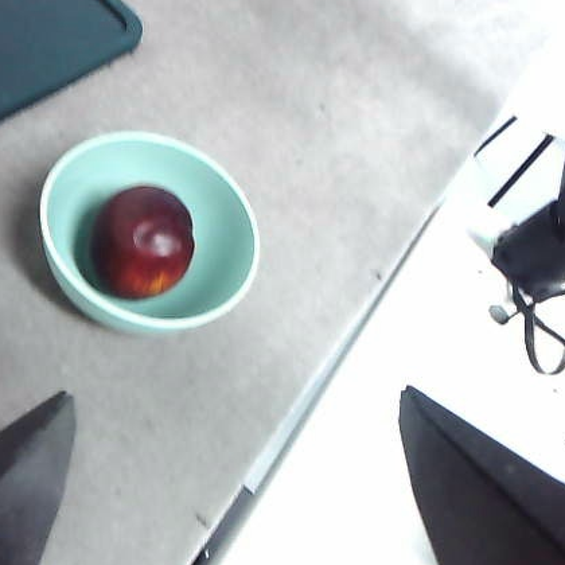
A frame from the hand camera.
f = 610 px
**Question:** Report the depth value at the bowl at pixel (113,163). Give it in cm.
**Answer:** The camera is 36.1 centimeters from the bowl at pixel (113,163).

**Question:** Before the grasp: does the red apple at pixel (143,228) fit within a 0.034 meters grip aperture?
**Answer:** nope

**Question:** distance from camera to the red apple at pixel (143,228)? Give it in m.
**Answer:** Roughly 0.322 meters.

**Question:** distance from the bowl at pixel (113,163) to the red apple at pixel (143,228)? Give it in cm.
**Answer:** About 6.1 centimeters apart.

